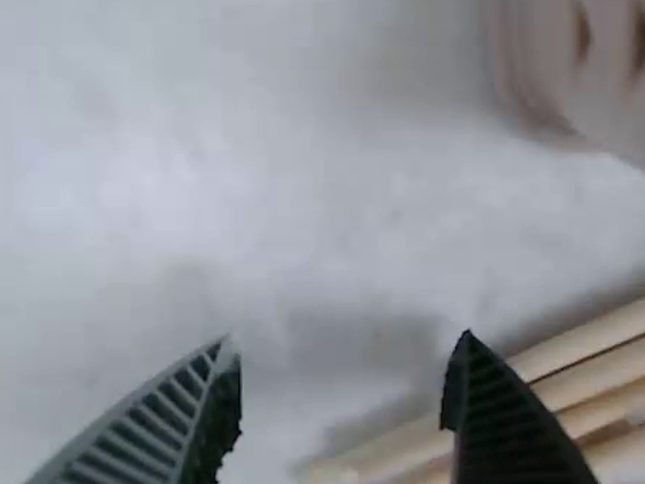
Give me the range from the camera to the surface at [176, 22]. Reply in plain English.
The distance between the lens and the surface at [176, 22] is 13.4 cm.
What's the camera's distance to the surface at [227, 76]? Reply in plain English.
From the lens, the surface at [227, 76] is about 13.8 cm away.
Range to the surface at [209, 34]? Reply in plain English.
Relative to the camera, the surface at [209, 34] sits at a depth of 13.5 cm.
How far are the surface at [209, 34] and the surface at [126, 410] from each other? Reply in plain English.
The straight-line distance between the surface at [209, 34] and the surface at [126, 410] is 7.8 cm.
Need to know if the surface at [126, 410] is further from the camera than the surface at [56, 157]. Yes or no?
no
depth from camera for the surface at [487, 20]
Reply in plain English.
The z-distance from the camera to the surface at [487, 20] is 13.2 cm.
